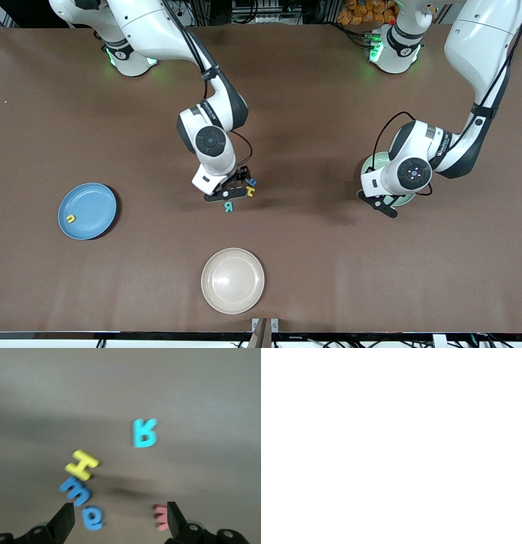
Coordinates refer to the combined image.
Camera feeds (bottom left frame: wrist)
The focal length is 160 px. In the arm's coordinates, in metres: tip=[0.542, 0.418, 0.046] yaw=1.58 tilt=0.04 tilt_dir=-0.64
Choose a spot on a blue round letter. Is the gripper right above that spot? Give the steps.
Blue round letter: at (93, 518)
Spot straight below the gripper: (123, 486)
Error right in the image ≈ -0.042 m
Error up in the image ≈ -0.045 m
Image right, in the arm's axes = (cos(yaw), sin(yaw)) = (cos(1.58), sin(1.58)) = (-0.009, 1.000)
Image up, in the arm's axes = (-sin(yaw), cos(yaw)) = (-1.000, -0.009)
Move = error right × image right + error up × image up = -0.042 × (-0.009, 1.000) + (-0.045) × (-1.000, -0.009) = (0.045, -0.042) m
Target = tip + move = (0.542, 0.418) + (0.045, -0.042) = (0.587, 0.376) m
Distance to move = √(0.045² + (-0.042)²) = 0.062 m
Lined up (within 0.02 m)? 0.062 ≥ 0.02, so no
